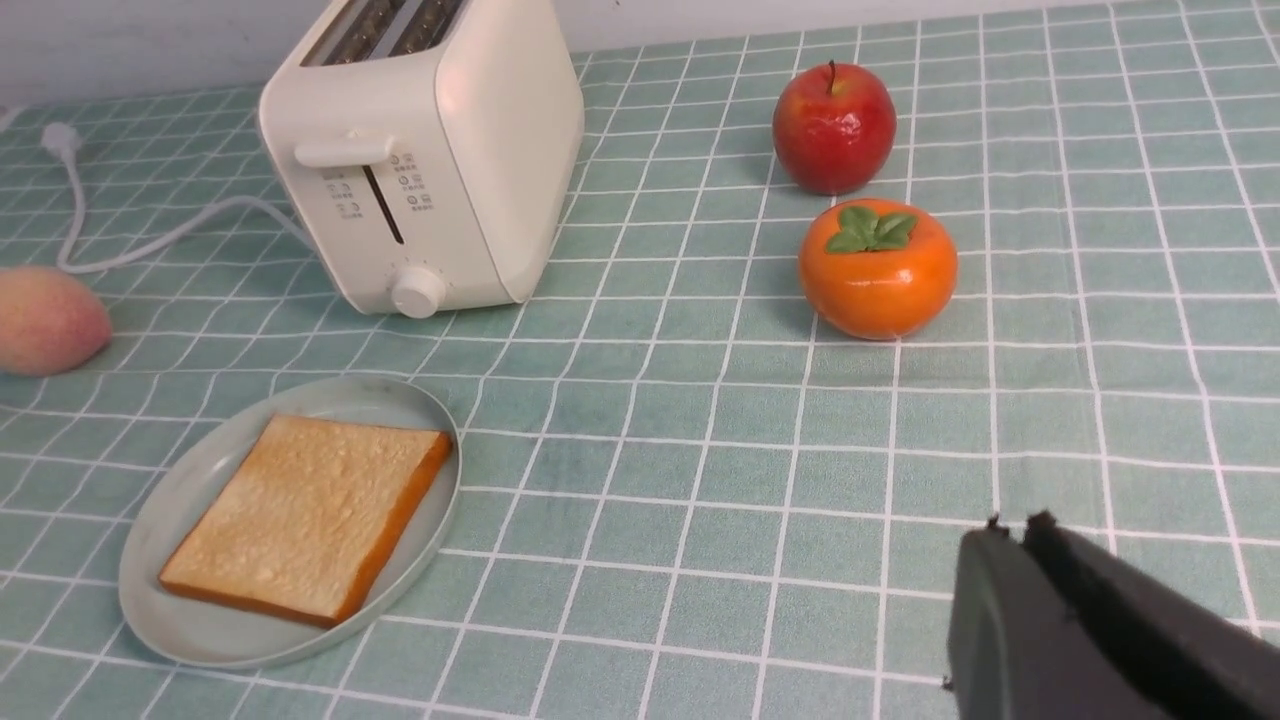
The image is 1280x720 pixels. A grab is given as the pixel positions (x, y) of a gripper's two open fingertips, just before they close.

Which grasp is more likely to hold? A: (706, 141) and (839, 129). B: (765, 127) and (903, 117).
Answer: B

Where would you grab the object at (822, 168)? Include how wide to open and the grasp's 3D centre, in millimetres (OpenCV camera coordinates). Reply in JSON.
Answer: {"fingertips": [[765, 122], [902, 123]], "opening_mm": 89, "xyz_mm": [113, -165, 594]}

